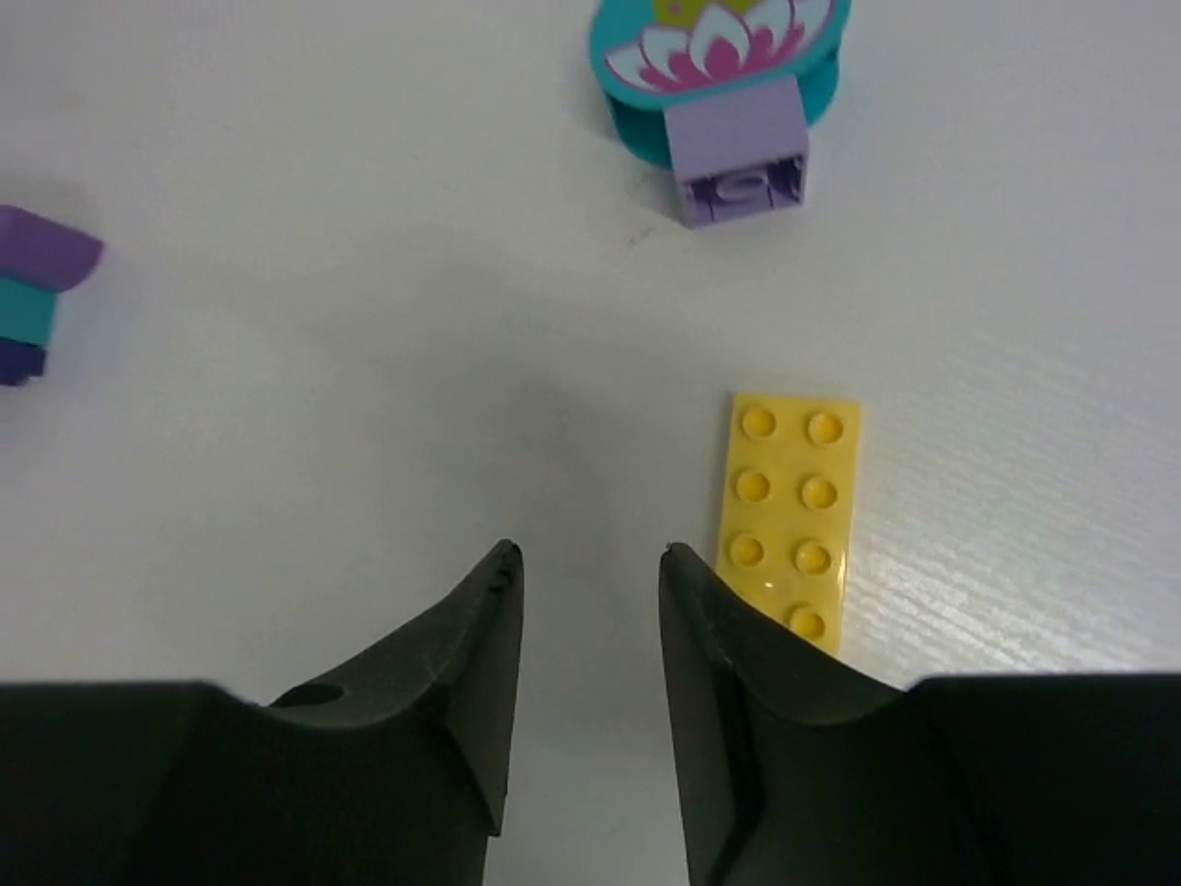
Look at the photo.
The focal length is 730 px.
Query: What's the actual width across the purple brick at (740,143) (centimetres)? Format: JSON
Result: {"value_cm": 3.1}
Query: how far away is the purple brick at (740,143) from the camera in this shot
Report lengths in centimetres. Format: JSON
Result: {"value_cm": 16.8}
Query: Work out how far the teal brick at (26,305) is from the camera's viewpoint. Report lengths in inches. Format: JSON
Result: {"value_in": 9.3}
